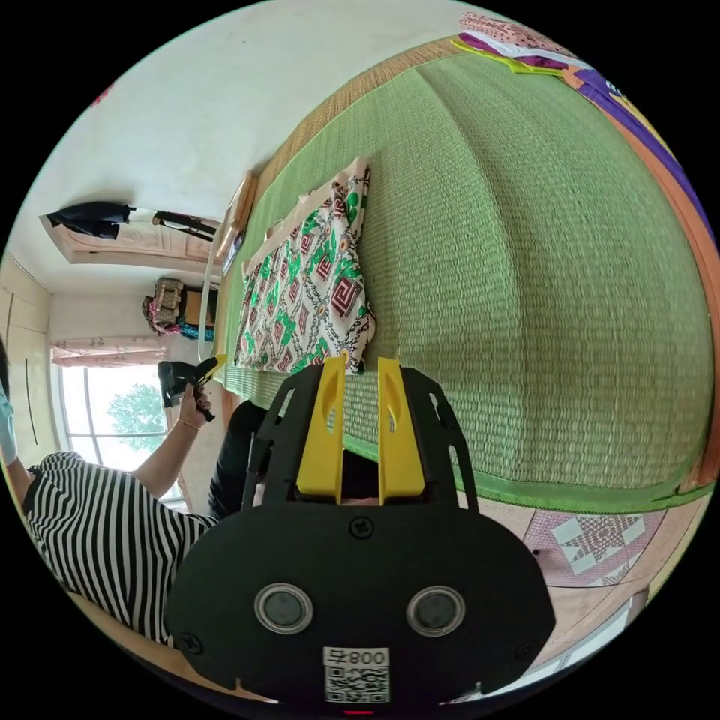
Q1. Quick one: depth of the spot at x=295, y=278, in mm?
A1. 426

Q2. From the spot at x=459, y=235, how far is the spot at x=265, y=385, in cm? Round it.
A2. 50

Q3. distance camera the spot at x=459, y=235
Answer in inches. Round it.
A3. 7

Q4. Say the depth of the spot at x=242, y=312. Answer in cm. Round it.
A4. 68

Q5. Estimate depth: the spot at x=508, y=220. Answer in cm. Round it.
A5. 14

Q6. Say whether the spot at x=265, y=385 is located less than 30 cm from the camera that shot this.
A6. no

